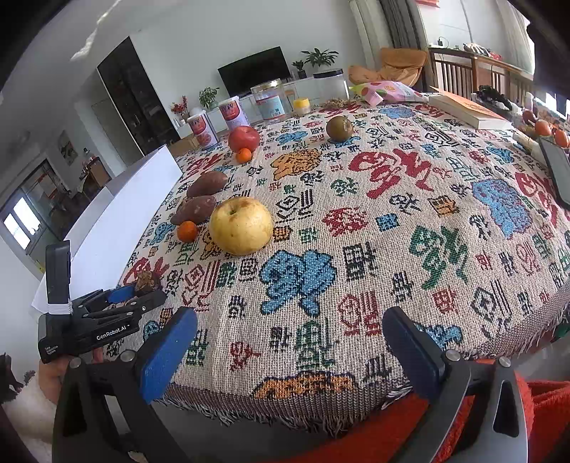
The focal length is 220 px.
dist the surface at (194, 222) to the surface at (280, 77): 291.5 cm
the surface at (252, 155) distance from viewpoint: 43.5 cm
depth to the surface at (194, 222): 30.4 cm
